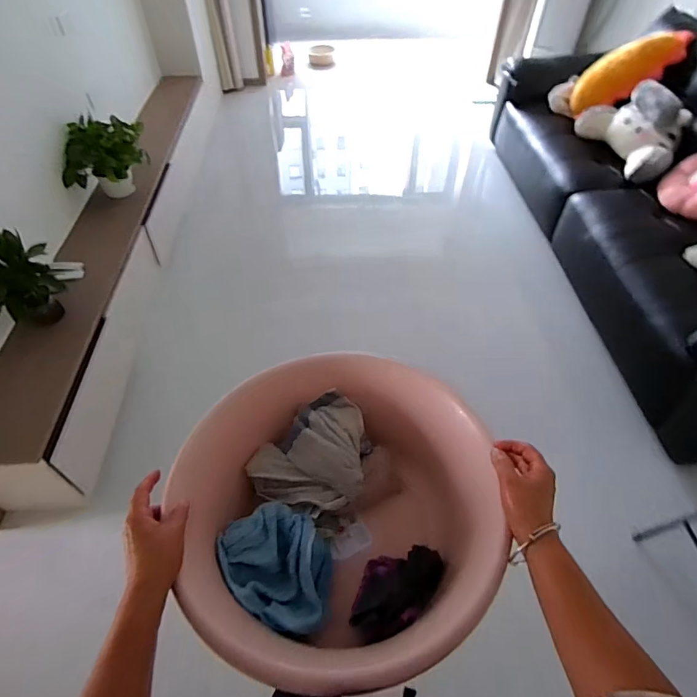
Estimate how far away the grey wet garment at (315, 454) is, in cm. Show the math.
Edges: (332, 391), (332, 516)
Physical span ≈ 19.6 cm
Span in the image = 516 - 391 = 125 px
Focal length ≈ 440 px
Distance = focal length · physical span / span in the image = 440 · 19.6 / 125 = 69.0 cm
